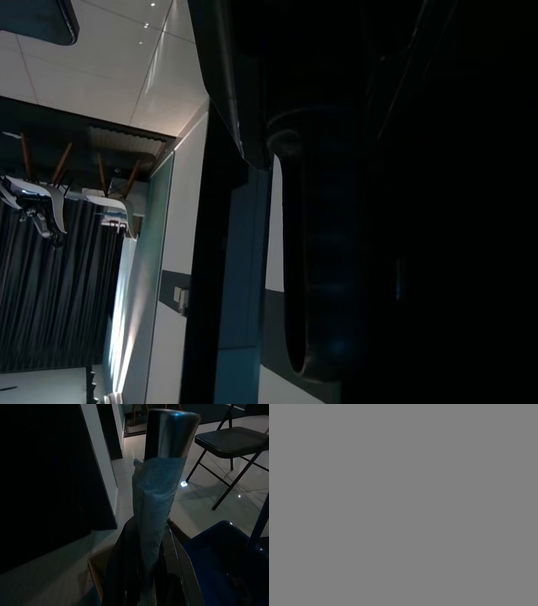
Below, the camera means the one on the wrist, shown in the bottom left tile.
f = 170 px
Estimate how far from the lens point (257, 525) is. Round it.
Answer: 47 centimetres
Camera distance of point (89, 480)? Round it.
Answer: 91 centimetres
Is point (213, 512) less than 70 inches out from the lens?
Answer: Yep
